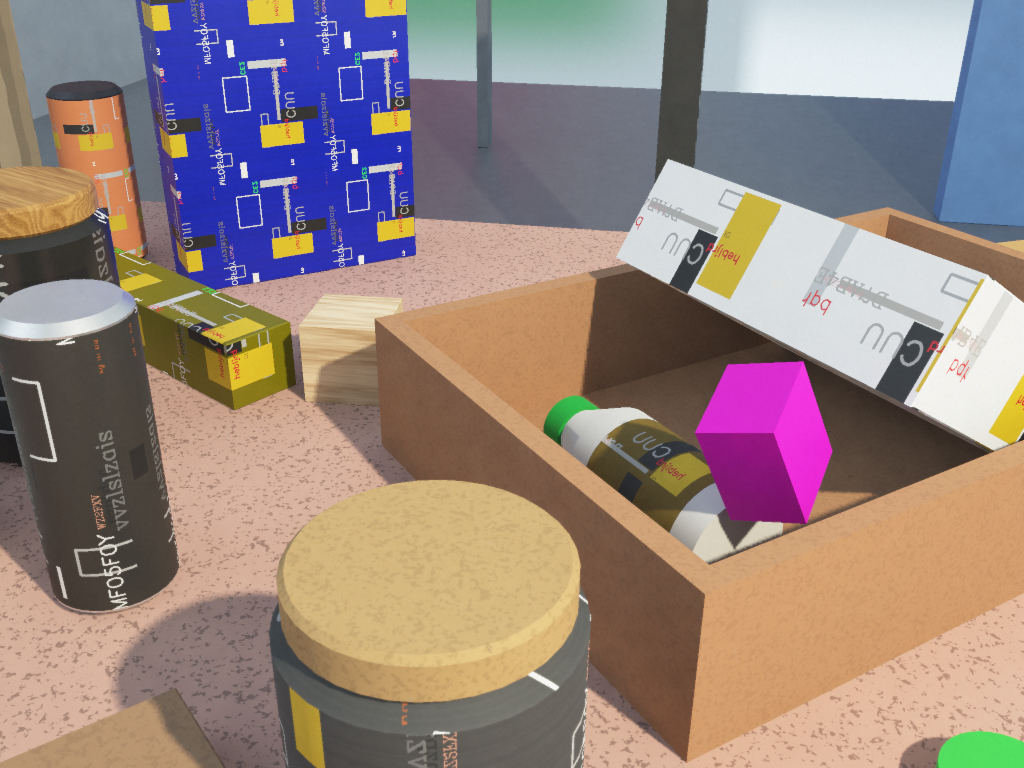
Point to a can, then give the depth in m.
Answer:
(88, 442), 0.403 m

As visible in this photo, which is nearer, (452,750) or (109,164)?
(452,750)

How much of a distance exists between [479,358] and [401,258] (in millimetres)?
287

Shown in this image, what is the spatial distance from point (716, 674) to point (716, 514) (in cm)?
7.9

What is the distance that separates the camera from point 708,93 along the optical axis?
489.0cm

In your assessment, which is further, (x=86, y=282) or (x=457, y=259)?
(x=457, y=259)

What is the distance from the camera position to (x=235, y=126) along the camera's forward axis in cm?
72.9

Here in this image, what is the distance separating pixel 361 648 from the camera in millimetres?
249

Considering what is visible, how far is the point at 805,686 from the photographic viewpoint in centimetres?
39.4

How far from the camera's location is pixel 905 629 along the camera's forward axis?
1.367 feet

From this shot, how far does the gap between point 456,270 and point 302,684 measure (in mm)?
570

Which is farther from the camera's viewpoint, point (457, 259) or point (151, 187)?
point (151, 187)

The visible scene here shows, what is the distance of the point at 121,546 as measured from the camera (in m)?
0.427

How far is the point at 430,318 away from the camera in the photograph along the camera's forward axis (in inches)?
21.31

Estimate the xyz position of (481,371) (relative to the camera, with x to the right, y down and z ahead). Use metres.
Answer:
(-0.017, -0.007, 0.572)

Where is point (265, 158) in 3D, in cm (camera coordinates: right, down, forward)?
(-17.6, -16.1, 74.8)

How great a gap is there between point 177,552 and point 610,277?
0.277 meters

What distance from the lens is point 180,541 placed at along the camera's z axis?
49.0cm
